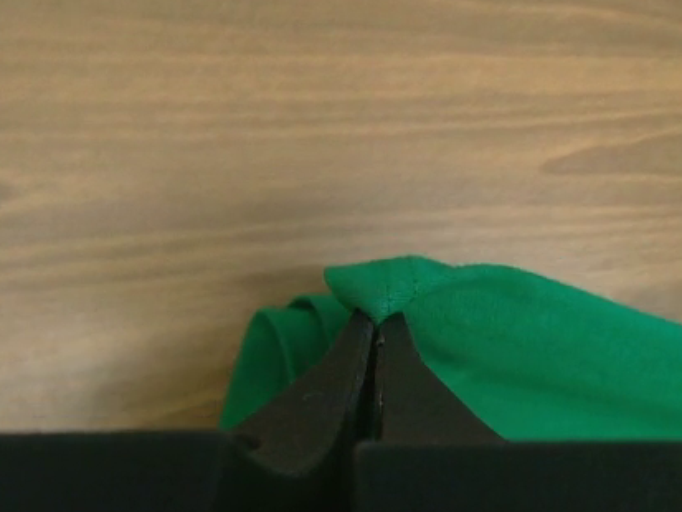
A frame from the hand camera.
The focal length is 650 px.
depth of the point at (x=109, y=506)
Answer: About 1.3 inches.
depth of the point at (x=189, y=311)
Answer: About 6.7 inches.
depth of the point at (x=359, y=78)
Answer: About 7.4 inches.
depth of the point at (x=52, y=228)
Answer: About 6.5 inches.
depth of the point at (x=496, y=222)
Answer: About 7.6 inches.
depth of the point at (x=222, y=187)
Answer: About 6.9 inches.
